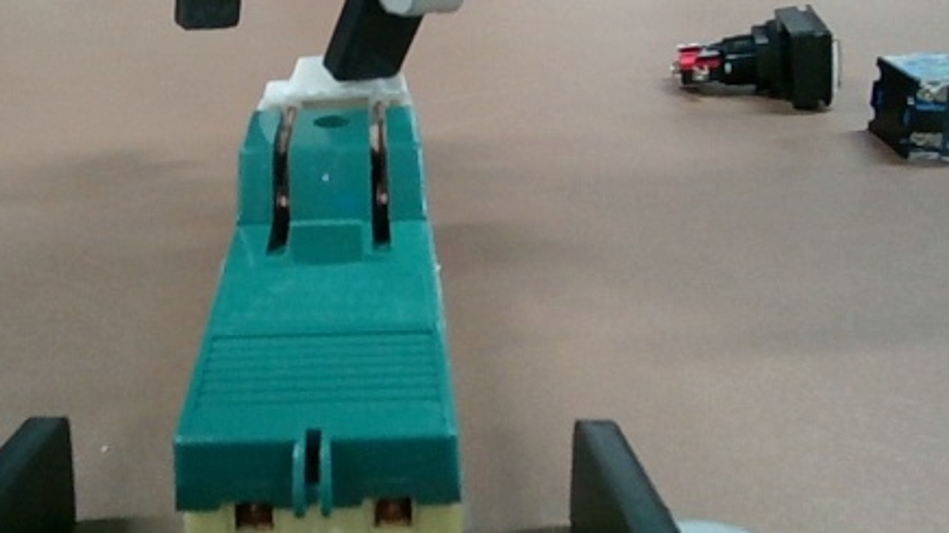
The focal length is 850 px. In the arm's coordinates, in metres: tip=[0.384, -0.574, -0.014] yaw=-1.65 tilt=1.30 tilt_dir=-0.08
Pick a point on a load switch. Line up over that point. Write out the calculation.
Load switch: at (318, 383)
Spot straight below the gripper: (321, 467)
Error right in the picture ≈ 0.001 m
Error up in the picture ≈ -0.017 m (measured in the arm's xy plane; from this camera angle, the point appears above the landing spot)
Picture right, in the arm's axes = (cos(yaw), sin(yaw)) = (cos(-1.65), sin(-1.65)) = (-0.079, -0.997)
Picture up, in the arm's axes = (-sin(yaw), cos(yaw)) = (0.997, -0.079)
Move = error right · picture right + error up · picture up = 0.001 · (-0.079, -0.997) + (-0.017) · (0.997, -0.079) = (-0.017, 0.000) m
Goal = tip + move = (0.384, -0.574) + (-0.017, 0.000) = (0.367, -0.574) m
Length of the move = √((-0.017)² + 0.000²) = 0.017 m
Lined up before the move (within 0.02 m)? 0.017 < 0.02, so yes
